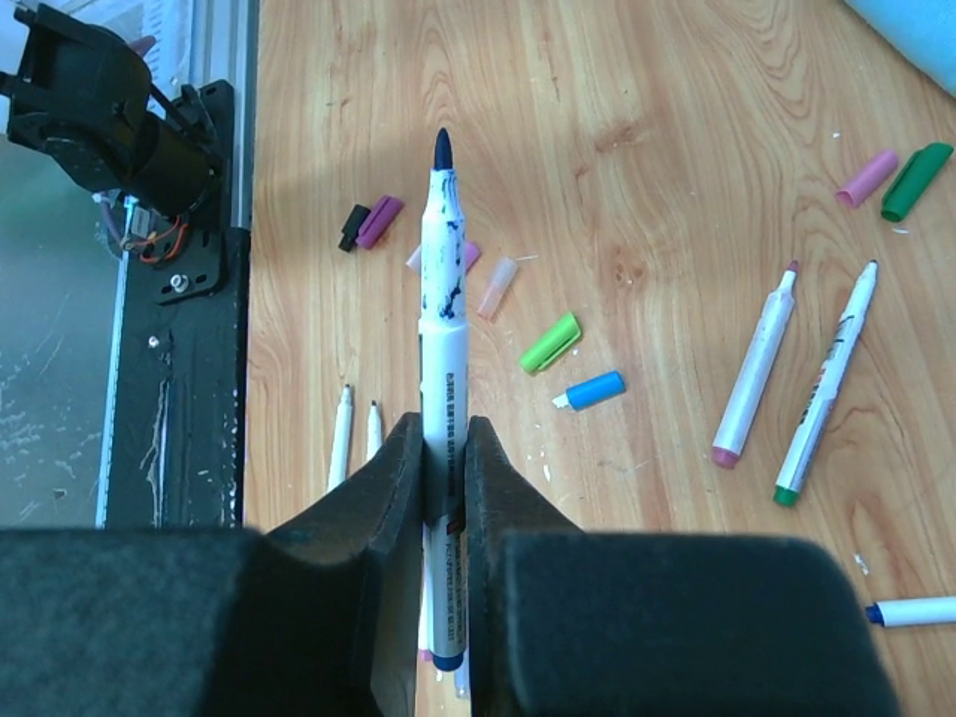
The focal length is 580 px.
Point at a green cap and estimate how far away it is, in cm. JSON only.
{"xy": [562, 335], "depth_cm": 33.1}
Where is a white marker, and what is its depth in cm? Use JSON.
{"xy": [825, 392], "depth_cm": 27.7}
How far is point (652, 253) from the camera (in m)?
0.334
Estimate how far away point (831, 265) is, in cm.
29.8
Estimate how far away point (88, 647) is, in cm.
3.0
